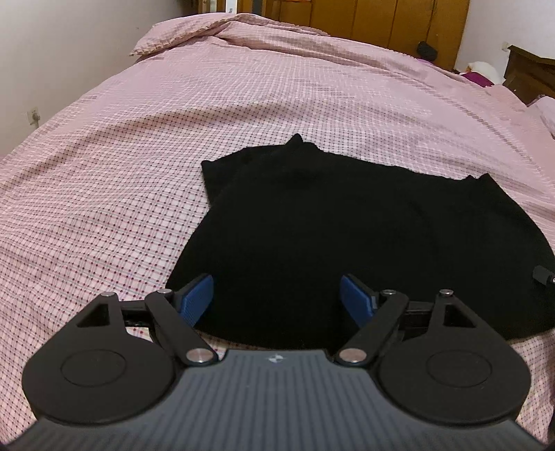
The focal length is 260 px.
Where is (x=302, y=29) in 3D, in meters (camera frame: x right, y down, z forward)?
(0.106, -0.757, 0.836)

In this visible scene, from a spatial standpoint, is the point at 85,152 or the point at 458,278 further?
the point at 85,152

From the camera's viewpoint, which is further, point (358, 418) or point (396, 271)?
point (396, 271)

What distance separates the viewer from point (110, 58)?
1365mm

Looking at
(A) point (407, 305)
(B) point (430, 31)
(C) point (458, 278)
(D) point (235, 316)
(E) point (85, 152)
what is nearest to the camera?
(A) point (407, 305)

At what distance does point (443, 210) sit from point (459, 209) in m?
0.027

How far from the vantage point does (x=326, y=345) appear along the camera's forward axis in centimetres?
14.0

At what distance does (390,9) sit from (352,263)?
2757 millimetres

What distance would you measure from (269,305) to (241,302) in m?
0.016

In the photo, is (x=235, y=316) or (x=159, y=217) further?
(x=159, y=217)

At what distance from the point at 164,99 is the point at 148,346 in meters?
0.401

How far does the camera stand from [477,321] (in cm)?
6.6

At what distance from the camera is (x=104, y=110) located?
0.344 meters

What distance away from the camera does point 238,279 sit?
0.153 m

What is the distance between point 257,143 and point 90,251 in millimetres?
215

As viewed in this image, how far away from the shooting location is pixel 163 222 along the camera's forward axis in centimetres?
20.7

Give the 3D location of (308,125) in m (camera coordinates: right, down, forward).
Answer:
(0.046, -0.131, 0.345)

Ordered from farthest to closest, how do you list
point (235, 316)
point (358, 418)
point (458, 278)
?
point (458, 278), point (235, 316), point (358, 418)

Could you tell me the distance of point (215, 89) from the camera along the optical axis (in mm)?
397

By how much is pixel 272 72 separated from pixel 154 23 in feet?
7.199

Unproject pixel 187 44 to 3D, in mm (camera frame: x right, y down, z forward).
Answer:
(-304, -599, 711)

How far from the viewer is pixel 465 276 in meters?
0.176

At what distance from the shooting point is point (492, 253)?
0.652ft
